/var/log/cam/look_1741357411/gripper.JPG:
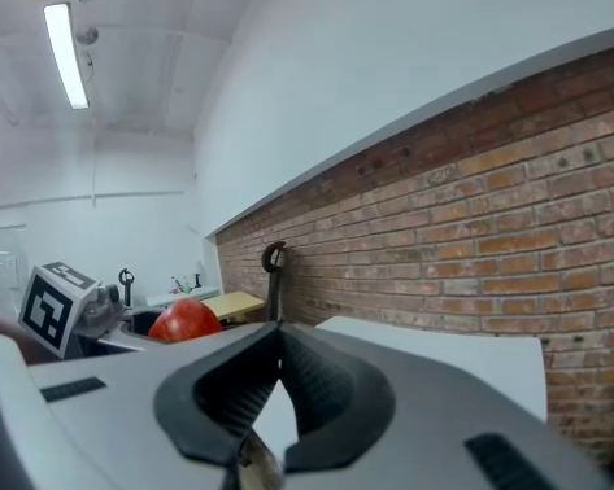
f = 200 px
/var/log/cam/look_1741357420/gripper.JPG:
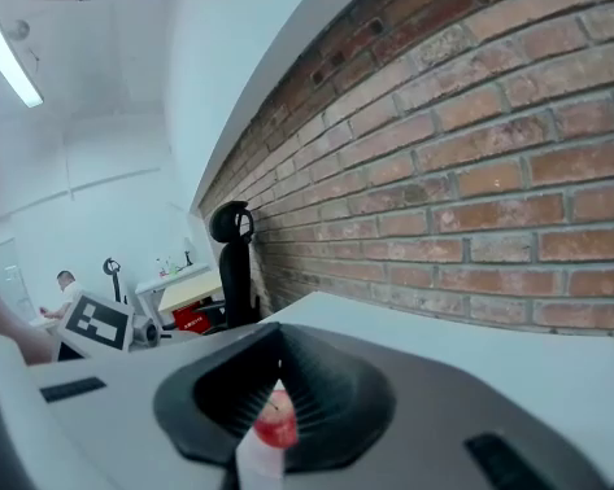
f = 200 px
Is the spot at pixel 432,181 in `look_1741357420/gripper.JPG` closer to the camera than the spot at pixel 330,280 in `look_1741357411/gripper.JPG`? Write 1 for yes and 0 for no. 1
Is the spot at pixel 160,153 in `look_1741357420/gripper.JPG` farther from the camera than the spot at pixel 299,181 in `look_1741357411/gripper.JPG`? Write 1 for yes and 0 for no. 1
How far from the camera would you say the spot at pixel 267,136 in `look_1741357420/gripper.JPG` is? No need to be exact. 64 cm.
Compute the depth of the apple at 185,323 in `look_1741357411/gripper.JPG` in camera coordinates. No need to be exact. 16 cm.
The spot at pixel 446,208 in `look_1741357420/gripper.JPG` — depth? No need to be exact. 31 cm.
